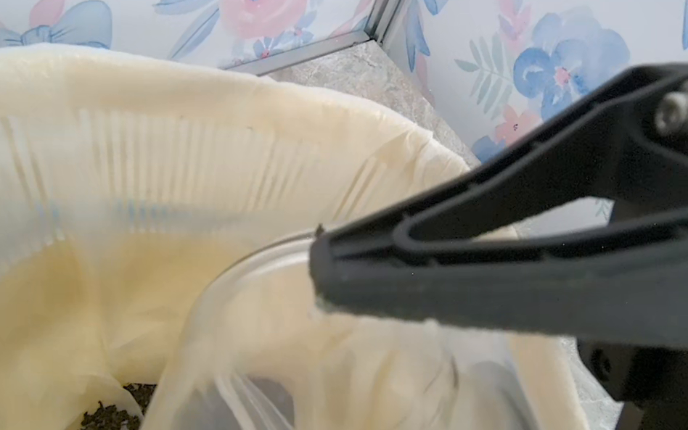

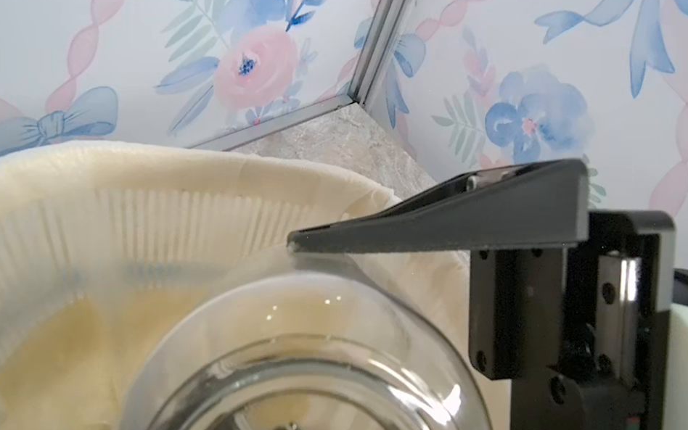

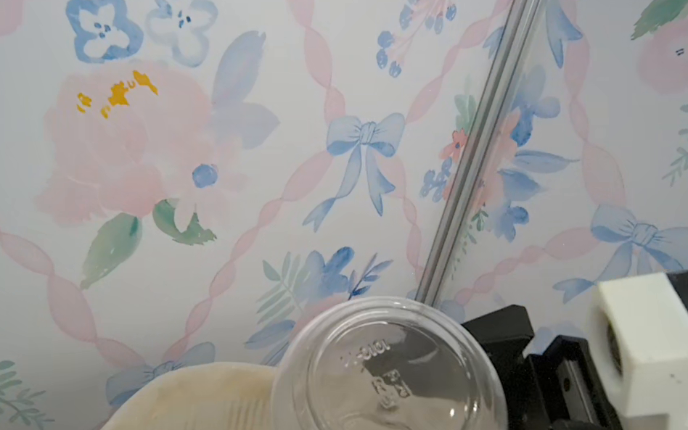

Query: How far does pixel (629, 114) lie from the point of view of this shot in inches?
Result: ~26.5 inches.
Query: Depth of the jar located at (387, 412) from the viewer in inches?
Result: ~6.0 inches.
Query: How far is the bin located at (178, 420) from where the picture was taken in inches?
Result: ~11.9 inches.
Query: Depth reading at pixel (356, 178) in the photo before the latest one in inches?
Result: ~10.4 inches.
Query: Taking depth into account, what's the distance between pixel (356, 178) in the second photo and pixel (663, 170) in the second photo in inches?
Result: ~20.0 inches.
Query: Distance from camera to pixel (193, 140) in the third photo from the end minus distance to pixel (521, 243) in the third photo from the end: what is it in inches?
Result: ~6.1 inches.
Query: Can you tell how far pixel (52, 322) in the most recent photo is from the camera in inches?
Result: ~19.9 inches.
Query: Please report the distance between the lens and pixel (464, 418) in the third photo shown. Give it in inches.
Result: ~6.0 inches.
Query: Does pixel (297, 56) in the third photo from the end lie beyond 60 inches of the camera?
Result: No.
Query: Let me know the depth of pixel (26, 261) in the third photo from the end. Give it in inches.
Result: ~9.0 inches.
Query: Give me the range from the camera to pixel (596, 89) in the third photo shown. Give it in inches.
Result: ~27.8 inches.
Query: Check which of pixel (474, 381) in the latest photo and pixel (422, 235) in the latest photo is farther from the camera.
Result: Pixel (422, 235) in the latest photo.
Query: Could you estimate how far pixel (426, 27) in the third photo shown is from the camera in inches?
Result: ~26.8 inches.
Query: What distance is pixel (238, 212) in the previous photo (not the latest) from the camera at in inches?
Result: ~10.7 inches.
